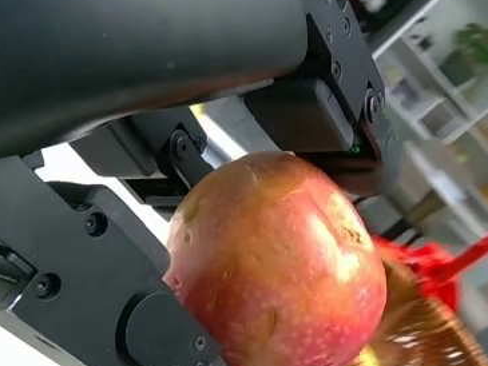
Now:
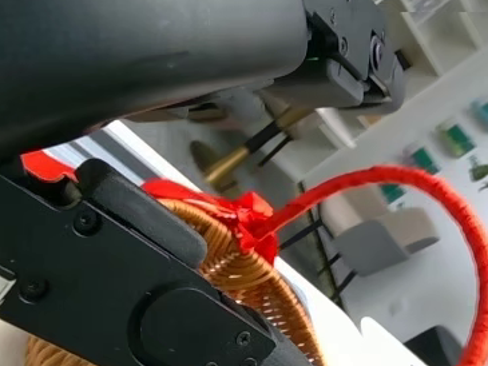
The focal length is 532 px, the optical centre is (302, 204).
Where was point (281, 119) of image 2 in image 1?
[410, 215]
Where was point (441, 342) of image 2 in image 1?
out of view
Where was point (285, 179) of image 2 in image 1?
hidden
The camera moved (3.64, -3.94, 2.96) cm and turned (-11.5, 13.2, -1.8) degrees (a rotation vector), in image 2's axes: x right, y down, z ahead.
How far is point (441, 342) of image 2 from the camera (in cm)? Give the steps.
Match in image 1: out of view, so can't triangulate
Depth by eye ≈ 235.3 cm
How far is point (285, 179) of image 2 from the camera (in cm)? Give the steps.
Match in image 1: hidden, so can't triangulate
Depth by eye ≈ 406.9 cm
